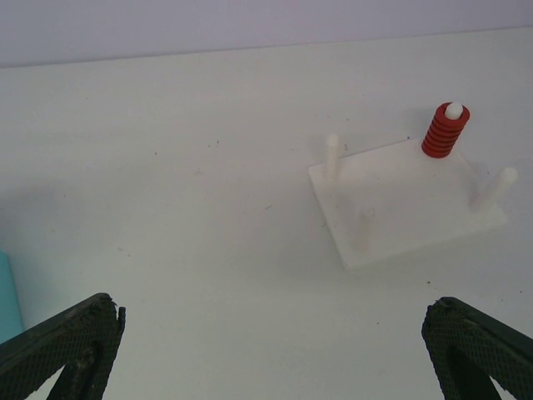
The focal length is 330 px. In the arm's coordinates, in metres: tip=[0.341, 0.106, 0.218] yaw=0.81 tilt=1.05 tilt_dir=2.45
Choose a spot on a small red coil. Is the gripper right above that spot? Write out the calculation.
Small red coil: pixel (443, 133)
Going straight down, the gripper lands at: (299, 380)
Offset right in the image ≈ 0.155 m
Offset up in the image ≈ 0.206 m
Image right, in the arm's axes = (cos(yaw), sin(yaw)) = (cos(0.81), sin(0.81)) = (0.689, 0.724)
Image up, in the arm's axes = (-sin(yaw), cos(yaw)) = (-0.724, 0.689)
Move = offset right × image right + offset up × image up = 0.155 × (0.689, 0.724) + 0.206 × (-0.724, 0.689) = (-0.042, 0.254) m
New position = tip + move = (0.341, 0.106) + (-0.042, 0.254) = (0.299, 0.360) m
Length of the move = √((-0.042)² + 0.254²) = 0.257 m
Lined up (within 0.02 m)? 0.257 ≥ 0.02, so no
